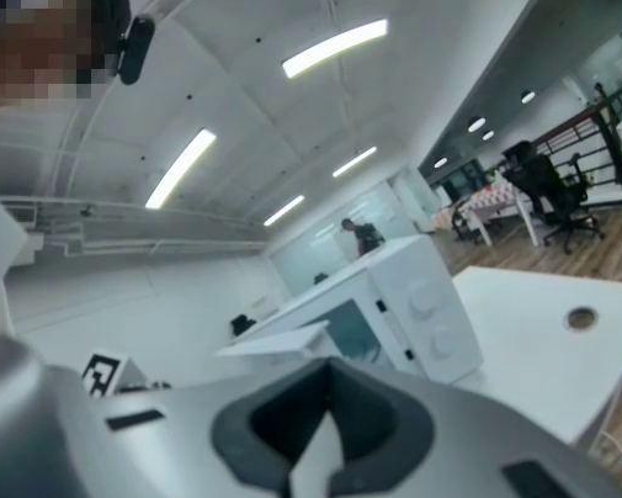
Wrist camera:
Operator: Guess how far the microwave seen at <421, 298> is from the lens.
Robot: roughly 21.1 cm
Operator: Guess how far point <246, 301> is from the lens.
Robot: roughly 428.7 cm
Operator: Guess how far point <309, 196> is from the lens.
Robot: roughly 556.5 cm
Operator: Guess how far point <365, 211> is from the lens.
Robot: roughly 517.8 cm
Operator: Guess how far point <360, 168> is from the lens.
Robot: roughly 513.5 cm
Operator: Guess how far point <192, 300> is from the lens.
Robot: roughly 313.4 cm
